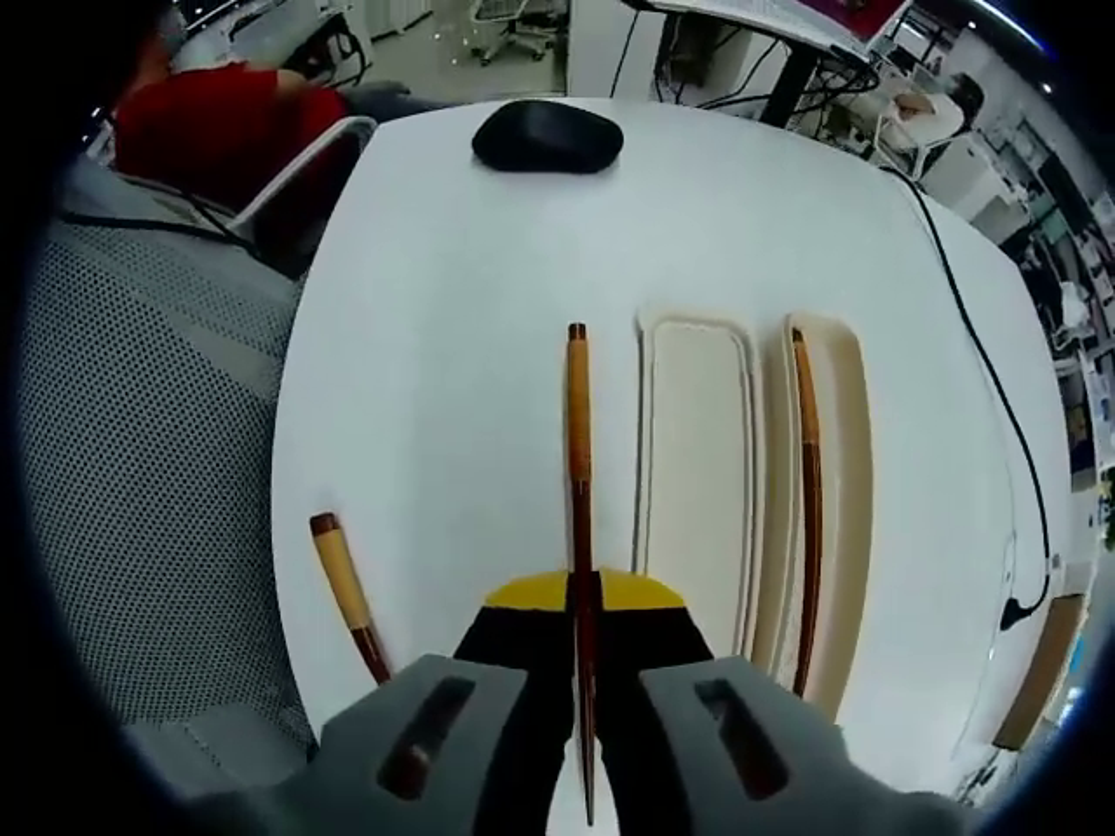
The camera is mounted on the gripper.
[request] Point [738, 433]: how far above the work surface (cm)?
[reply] It's 0.0 cm up.
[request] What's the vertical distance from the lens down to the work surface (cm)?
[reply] It's 15.5 cm up.
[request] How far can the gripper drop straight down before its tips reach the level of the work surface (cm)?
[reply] The tips are 1.7 cm up.
